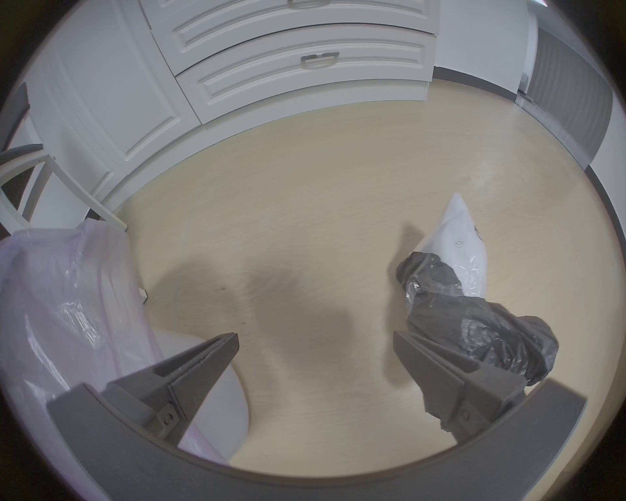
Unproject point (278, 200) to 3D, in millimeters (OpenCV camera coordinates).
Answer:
(-59, -89, 286)

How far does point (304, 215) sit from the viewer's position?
0.260 meters

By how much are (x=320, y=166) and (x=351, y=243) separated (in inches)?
7.05

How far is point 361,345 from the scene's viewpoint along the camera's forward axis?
0.551ft

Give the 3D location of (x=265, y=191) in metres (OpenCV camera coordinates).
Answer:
(-0.089, -0.112, 0.303)

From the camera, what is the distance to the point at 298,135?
15.27 inches

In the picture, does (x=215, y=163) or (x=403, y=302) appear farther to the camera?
(x=215, y=163)

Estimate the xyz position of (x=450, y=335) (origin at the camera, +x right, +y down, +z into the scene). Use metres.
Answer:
(0.096, 0.058, 0.090)

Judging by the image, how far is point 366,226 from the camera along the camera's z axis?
23.3cm

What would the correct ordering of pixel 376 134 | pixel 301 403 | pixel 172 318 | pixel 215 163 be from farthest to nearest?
pixel 215 163, pixel 376 134, pixel 172 318, pixel 301 403

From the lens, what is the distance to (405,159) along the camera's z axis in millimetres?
285

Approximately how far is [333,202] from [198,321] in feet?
0.914

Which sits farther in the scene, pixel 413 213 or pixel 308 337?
pixel 413 213

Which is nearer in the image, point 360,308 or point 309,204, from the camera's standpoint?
point 360,308

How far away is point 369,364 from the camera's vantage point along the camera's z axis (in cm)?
15.7

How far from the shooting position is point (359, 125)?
0.370 metres

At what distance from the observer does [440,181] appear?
0.249 meters

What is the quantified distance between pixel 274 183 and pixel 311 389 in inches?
13.07

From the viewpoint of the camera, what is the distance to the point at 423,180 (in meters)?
0.256

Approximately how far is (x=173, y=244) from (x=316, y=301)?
32.0 cm

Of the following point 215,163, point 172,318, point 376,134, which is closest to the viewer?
point 172,318

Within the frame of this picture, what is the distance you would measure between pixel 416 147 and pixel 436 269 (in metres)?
0.320

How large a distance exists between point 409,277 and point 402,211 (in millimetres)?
125
